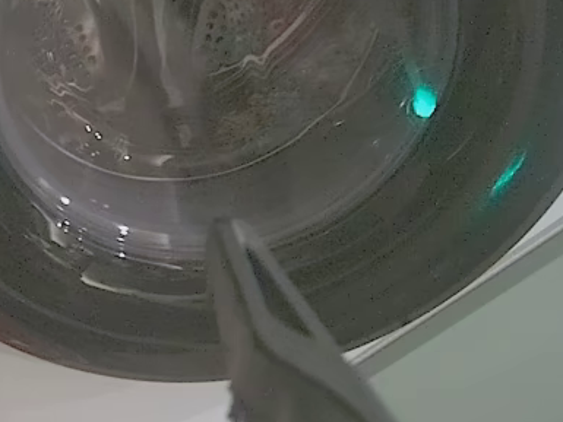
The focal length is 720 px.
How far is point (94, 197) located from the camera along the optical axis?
1.740 ft

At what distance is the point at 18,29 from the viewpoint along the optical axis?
438 mm

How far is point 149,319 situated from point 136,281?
3.4 cm

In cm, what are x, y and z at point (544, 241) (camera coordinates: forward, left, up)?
(65.7, -20.5, -2.3)

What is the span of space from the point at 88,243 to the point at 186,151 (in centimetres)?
9.9

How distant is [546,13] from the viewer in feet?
1.518

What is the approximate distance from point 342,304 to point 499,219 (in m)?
0.123

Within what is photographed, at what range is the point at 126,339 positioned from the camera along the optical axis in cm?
54.9

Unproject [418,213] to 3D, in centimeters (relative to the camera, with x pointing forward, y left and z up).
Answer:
(54.5, -9.1, -0.1)

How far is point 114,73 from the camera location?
481mm

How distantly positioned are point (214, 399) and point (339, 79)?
329 mm

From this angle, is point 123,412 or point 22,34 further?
point 123,412

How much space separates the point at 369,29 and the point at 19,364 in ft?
1.289

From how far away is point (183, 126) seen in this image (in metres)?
0.520

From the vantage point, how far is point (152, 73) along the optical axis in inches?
19.22

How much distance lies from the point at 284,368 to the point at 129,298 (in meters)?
0.465

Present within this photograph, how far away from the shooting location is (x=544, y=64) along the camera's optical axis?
0.483 metres

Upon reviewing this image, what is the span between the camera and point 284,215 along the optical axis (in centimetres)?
56.5

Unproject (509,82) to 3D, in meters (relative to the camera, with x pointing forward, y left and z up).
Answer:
(0.491, -0.136, 0.081)
